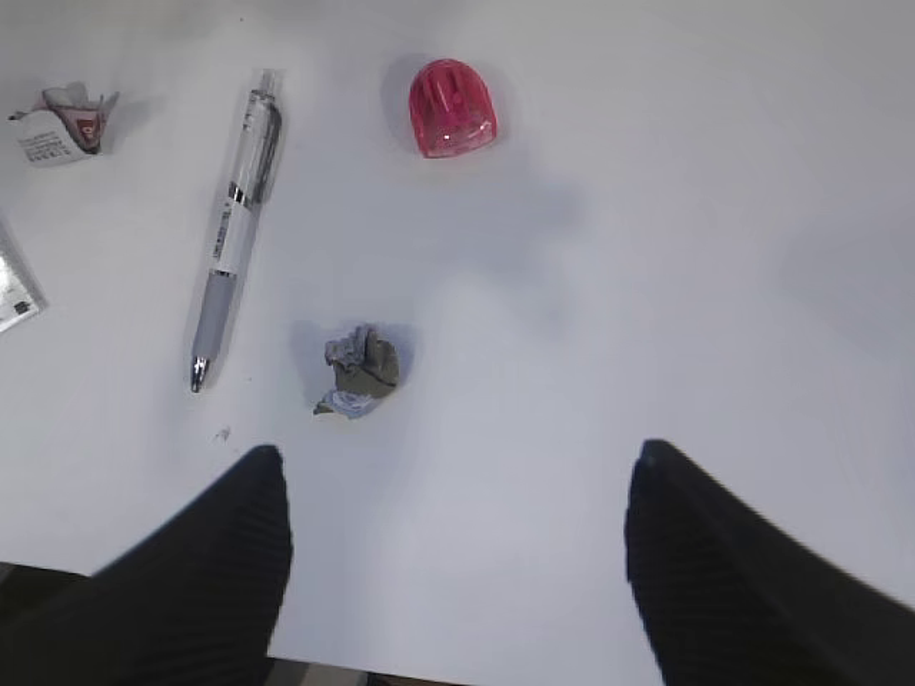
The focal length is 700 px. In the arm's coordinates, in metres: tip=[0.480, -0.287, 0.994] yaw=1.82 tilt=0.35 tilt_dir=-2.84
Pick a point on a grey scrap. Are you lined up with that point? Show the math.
Grey scrap: at (363, 358)
Spot straight below the gripper: (452, 337)
Error right in the image ≈ -0.039 m
Error up in the image ≈ -0.007 m
Image right, in the arm's axes = (cos(yaw), sin(yaw)) = (cos(1.82), sin(1.82)) = (-0.247, 0.969)
Image up, in the arm's axes = (-sin(yaw), cos(yaw)) = (-0.969, -0.247)
Move = error right × image right + error up × image up = -0.039 × (-0.247, 0.969) + (-0.007) × (-0.969, -0.247) = (0.016, -0.036) m
Goal = tip + move = (0.480, -0.287) + (0.016, -0.036) = (0.496, -0.323) m
Distance to move = √(0.016² + (-0.036)²) = 0.039 m
Lined up (within 0.02 m)? 0.039 ≥ 0.02, so no
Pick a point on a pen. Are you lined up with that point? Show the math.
Pen: at (262, 122)
Spot straight below the gripper: (452, 337)
Error right in the image ≈ -0.085 m
Error up in the image ≈ 0.098 m
Image right, in the arm's axes = (cos(yaw), sin(yaw)) = (cos(1.82), sin(1.82)) = (-0.247, 0.969)
Image up, in the arm's axes = (-sin(yaw), cos(yaw)) = (-0.969, -0.247)
Move = error right × image right + error up × image up = -0.085 × (-0.247, 0.969) + 0.098 × (-0.969, -0.247) = (-0.074, -0.107) m
Goal = tip + move = (0.480, -0.287) + (-0.074, -0.107) = (0.406, -0.394) m
Distance to move = √((-0.074)² + (-0.107)²) = 0.130 m
Lined up (within 0.02 m)? 0.130 ≥ 0.02, so no
